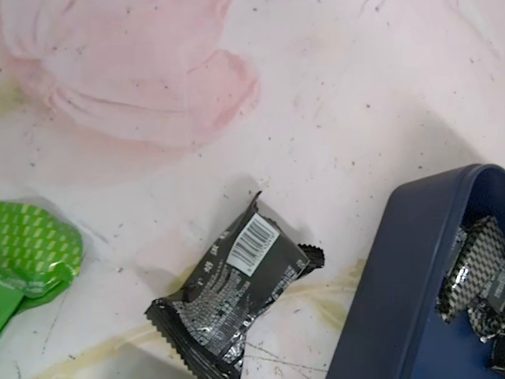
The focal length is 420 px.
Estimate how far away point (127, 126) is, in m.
0.188
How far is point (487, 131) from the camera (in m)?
0.302
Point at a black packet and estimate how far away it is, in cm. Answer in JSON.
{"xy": [254, 261], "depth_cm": 18.6}
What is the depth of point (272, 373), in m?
0.214
